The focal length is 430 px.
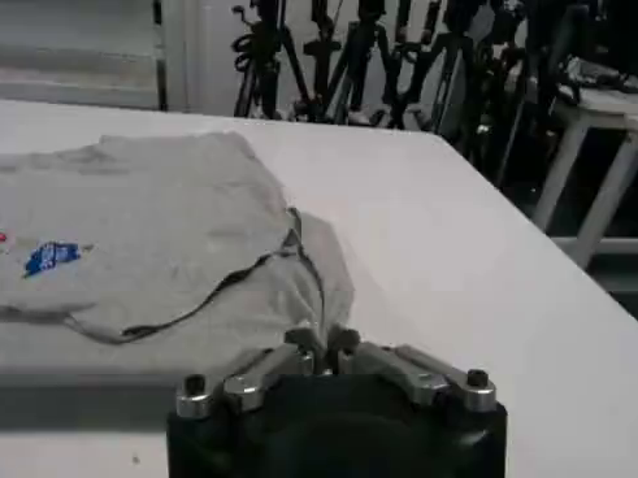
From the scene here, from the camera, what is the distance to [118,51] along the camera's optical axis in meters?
1.262

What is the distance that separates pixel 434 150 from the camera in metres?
0.658

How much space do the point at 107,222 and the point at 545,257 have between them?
1.314 feet

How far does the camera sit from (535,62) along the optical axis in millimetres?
1270

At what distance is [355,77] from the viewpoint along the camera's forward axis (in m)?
1.211

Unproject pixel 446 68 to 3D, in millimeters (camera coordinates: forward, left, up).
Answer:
(1221, -358, 479)

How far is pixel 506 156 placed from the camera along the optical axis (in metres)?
1.297

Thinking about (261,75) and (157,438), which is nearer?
(157,438)

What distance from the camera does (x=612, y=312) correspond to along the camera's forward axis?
0.345 meters

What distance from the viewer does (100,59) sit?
1209mm

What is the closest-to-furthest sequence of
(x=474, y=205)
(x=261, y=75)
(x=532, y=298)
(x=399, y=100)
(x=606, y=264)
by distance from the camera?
1. (x=532, y=298)
2. (x=474, y=205)
3. (x=261, y=75)
4. (x=399, y=100)
5. (x=606, y=264)

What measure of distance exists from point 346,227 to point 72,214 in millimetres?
246

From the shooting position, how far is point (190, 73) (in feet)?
4.575

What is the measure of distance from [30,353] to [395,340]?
21.8cm

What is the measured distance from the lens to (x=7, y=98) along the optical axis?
93.3cm

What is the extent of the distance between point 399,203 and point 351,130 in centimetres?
25.1

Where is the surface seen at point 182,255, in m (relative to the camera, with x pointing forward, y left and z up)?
(0.327, 0.104, -0.012)

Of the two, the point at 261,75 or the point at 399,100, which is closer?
the point at 261,75

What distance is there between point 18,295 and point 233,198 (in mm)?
196

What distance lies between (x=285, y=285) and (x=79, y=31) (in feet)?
4.248

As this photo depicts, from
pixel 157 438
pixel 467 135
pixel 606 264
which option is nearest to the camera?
pixel 157 438

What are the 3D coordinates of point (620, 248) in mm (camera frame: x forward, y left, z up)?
(1573, -1099, -36)

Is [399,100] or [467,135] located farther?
[399,100]
